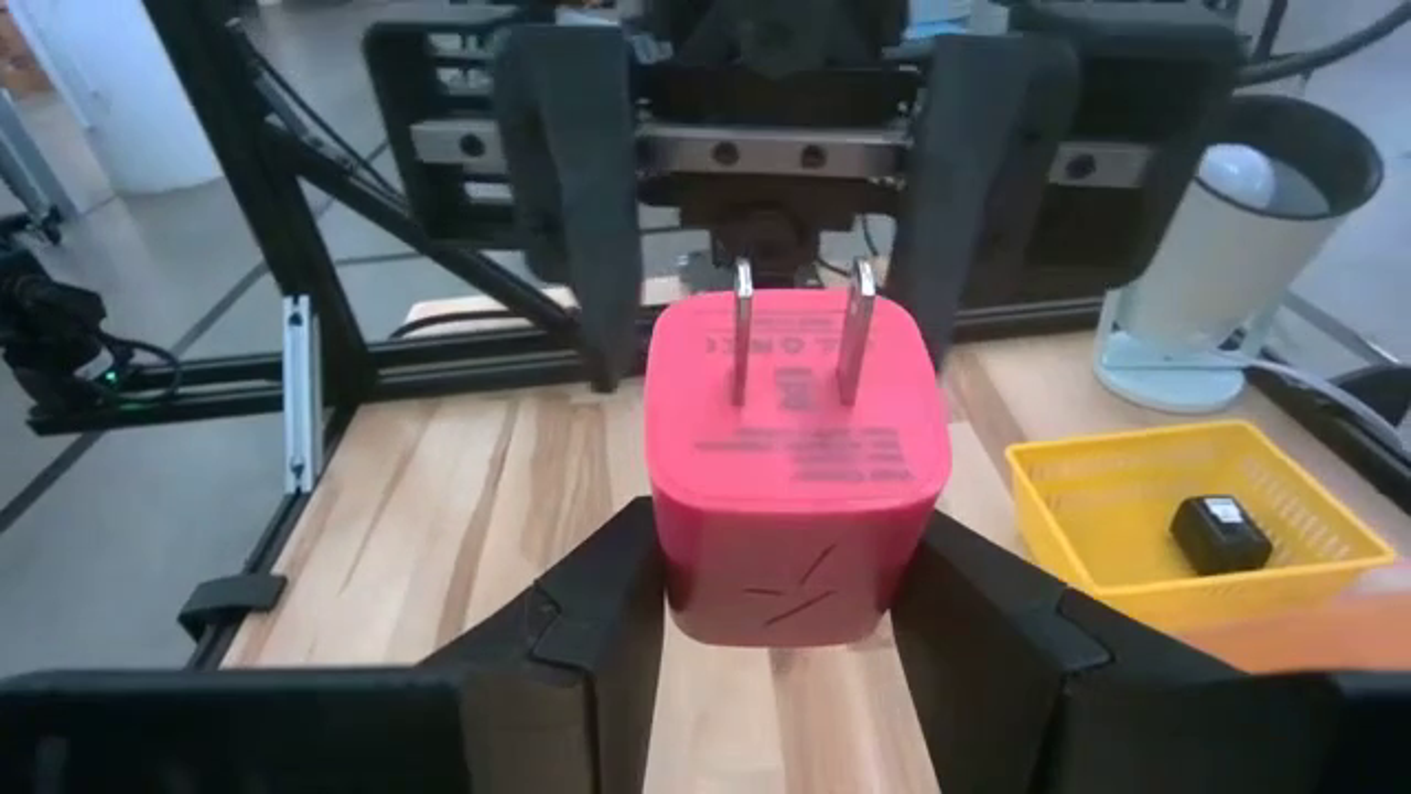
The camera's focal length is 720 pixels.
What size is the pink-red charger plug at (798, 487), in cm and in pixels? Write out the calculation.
True size ≈ 5.0 cm
Edges: (798, 290), (798, 647)
Size in the image = 647 - 290 = 357 px
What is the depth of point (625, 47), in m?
0.139
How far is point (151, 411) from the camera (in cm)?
61.3
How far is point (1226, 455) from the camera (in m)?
0.437
